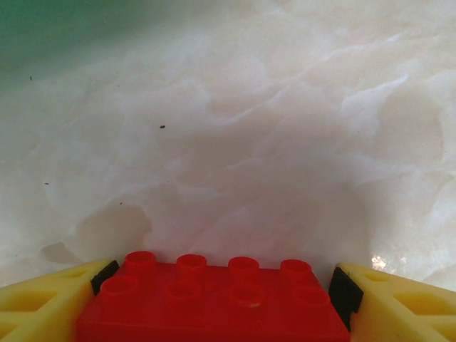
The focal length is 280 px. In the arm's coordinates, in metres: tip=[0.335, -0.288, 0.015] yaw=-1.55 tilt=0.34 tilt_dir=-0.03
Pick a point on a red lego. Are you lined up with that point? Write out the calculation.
Red lego: at (214, 313)
Going straight down, the gripper lands at: (225, 275)
Offset right in the picture ≈ -0.003 m
Offset up in the picture ≈ 0.003 m
Picture right, in the arm's axes = (cos(yaw), sin(yaw)) = (cos(-1.55), sin(-1.55)) = (0.021, -1.000)
Picture up, in the arm's axes = (-sin(yaw), cos(yaw)) = (1.000, 0.021)
Move = offset right × picture right + offset up × picture up = -0.003 × (0.021, -1.000) + 0.003 × (1.000, 0.021) = (0.003, 0.003) m
Goal = tip + move = (0.335, -0.288) + (0.003, 0.003) = (0.338, -0.285) m
Distance to move = √(0.003² + 0.003²) = 0.004 m
Lined up (within 0.02 m)? 0.004 < 0.02, so yes
